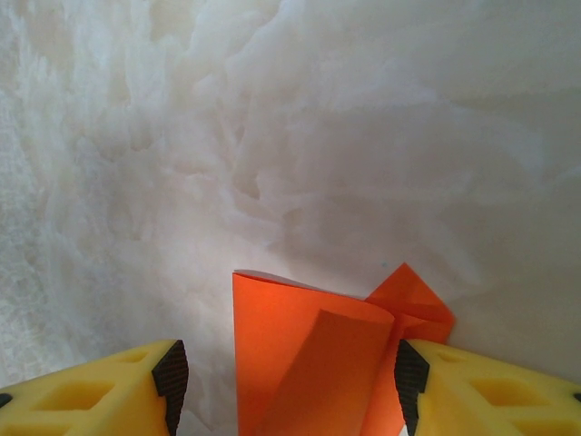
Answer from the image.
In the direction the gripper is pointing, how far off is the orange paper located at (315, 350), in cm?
Approx. 1.4 centimeters

